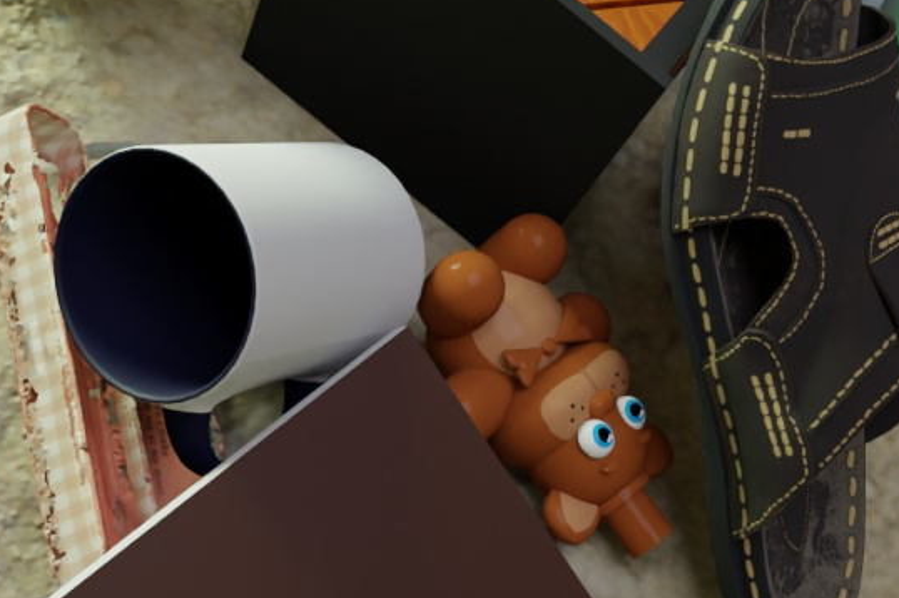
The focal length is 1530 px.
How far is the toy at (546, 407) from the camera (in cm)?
56.1
